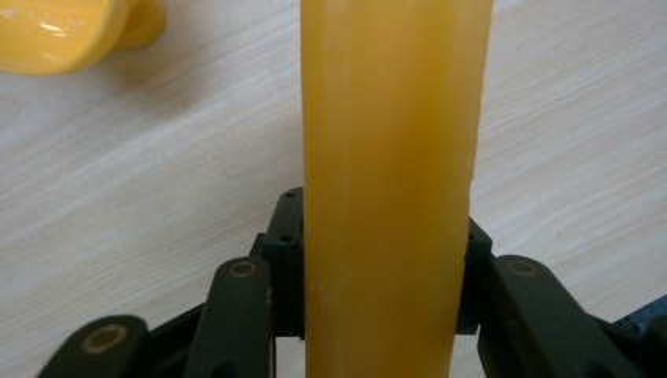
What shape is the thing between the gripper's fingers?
Long, like a cylinder

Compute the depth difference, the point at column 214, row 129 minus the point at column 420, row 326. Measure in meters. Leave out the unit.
0.094

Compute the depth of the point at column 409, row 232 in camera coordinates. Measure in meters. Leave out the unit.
0.063

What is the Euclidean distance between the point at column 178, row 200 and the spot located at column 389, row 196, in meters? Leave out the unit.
0.138

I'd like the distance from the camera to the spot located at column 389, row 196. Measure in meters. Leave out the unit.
0.061

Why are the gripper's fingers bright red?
The gripper's fingers are actually black, not bright red.

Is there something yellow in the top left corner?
Yes, a shiny yellow object

